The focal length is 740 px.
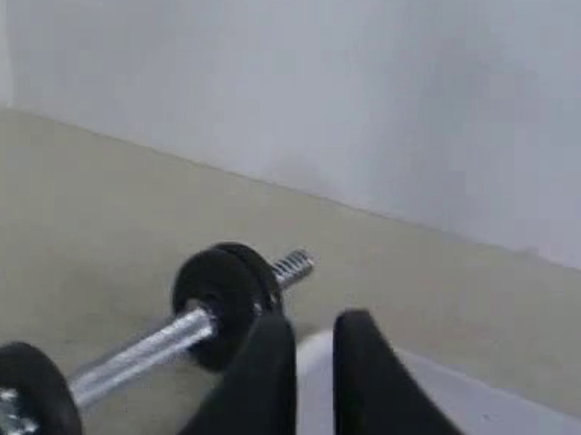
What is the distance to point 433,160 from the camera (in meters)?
0.74

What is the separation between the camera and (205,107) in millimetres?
903

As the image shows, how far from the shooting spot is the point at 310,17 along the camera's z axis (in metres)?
0.76

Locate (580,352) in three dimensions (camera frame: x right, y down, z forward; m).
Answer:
(0.224, 0.104, 0.581)

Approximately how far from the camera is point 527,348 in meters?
0.59

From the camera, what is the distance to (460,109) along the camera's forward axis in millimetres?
701

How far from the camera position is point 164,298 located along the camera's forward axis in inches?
26.06

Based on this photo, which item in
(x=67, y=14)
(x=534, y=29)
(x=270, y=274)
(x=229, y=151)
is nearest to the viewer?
(x=270, y=274)

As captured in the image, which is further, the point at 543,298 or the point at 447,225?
the point at 447,225

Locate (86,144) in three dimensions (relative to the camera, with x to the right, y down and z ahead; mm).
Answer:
(-275, -100, 1017)

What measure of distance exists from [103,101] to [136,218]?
272mm

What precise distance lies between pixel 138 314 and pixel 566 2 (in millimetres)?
444

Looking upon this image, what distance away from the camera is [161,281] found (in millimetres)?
689

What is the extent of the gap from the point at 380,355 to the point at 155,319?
550 millimetres

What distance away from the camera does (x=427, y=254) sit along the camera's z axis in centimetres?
72.9

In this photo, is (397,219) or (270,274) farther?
(397,219)

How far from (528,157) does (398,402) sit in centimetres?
63.0

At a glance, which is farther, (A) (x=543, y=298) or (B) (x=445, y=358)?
(A) (x=543, y=298)

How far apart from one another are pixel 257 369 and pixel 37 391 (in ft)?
1.22

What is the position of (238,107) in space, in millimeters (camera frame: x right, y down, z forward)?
(-61, -129, 872)

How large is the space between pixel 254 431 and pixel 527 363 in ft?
1.73

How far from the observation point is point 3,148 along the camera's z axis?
3.286 feet

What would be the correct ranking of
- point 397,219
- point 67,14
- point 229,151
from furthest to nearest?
point 67,14 > point 229,151 > point 397,219
